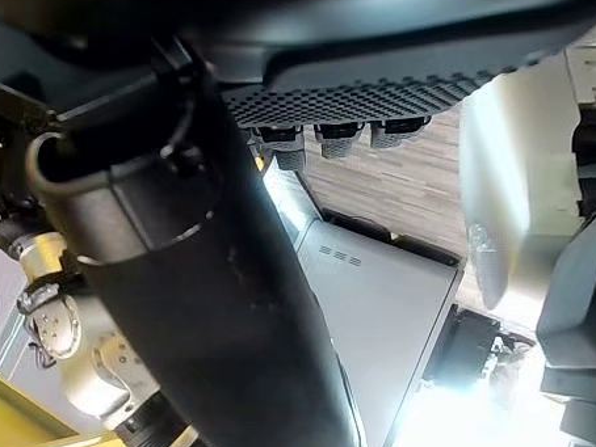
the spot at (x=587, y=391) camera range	13.2 cm.
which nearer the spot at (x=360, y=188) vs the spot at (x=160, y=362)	The spot at (x=160, y=362).
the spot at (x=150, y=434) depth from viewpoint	29.9 cm.
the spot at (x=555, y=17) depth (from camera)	4.9 cm.
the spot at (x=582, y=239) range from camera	15.8 cm.
